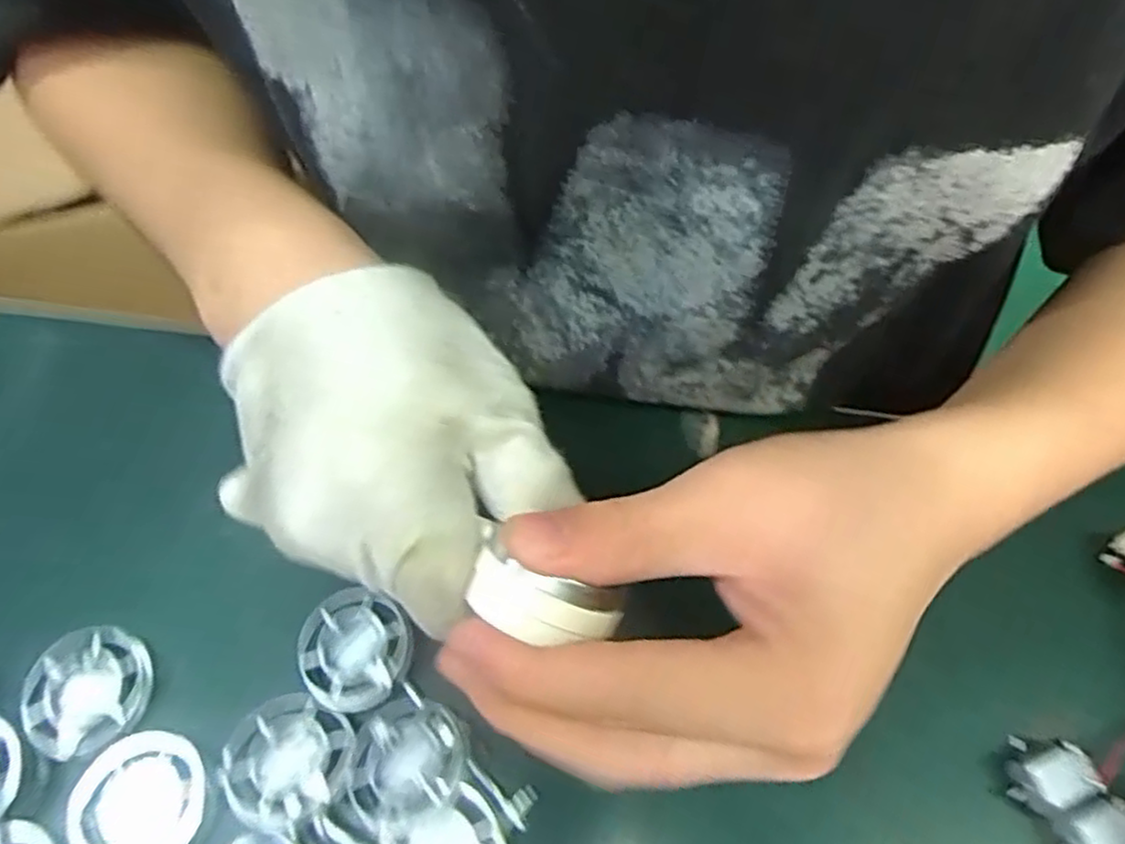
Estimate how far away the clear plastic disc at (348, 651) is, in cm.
25.6
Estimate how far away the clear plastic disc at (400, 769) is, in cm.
23.5
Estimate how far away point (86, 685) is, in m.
0.248
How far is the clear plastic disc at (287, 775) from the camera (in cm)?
23.6
